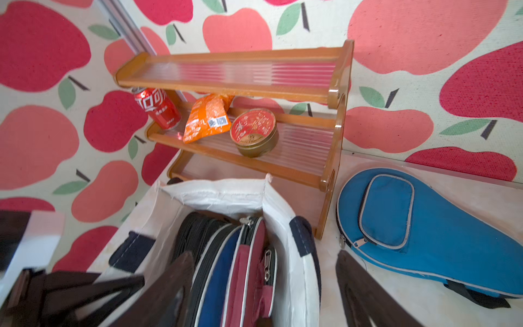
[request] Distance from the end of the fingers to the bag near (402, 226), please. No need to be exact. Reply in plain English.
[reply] Around 37 cm to the bag near (402, 226).
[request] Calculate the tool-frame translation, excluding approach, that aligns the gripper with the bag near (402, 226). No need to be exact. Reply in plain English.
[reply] It's 26 cm right and 17 cm down in the gripper's frame.
